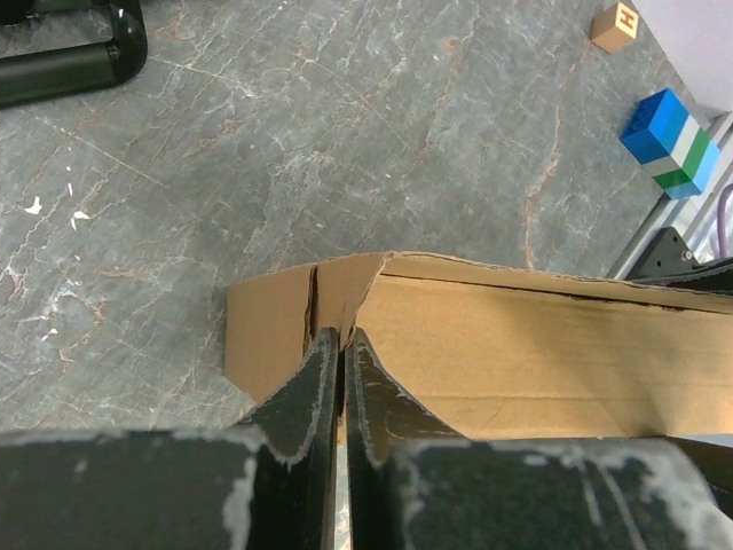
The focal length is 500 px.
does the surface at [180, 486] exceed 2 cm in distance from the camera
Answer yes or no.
Yes.
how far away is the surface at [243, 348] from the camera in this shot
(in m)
Approximately 0.276 m.
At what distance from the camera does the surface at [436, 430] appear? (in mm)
Approximately 77 mm.
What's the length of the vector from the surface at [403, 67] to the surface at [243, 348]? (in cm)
Approximately 27.7 cm.
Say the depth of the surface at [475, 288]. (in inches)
Approximately 7.6 in.
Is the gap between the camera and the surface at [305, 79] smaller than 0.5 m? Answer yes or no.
Yes.
